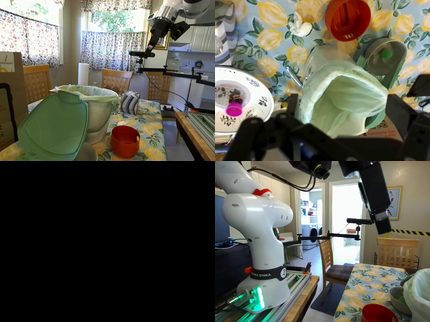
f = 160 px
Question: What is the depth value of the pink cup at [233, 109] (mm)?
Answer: ~608 mm

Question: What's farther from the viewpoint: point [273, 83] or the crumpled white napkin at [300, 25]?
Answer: point [273, 83]

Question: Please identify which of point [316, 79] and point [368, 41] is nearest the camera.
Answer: point [316, 79]

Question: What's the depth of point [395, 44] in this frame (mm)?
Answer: ~599 mm

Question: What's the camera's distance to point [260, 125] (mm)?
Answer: ~102 mm

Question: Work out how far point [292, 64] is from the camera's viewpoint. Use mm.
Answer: ~590 mm

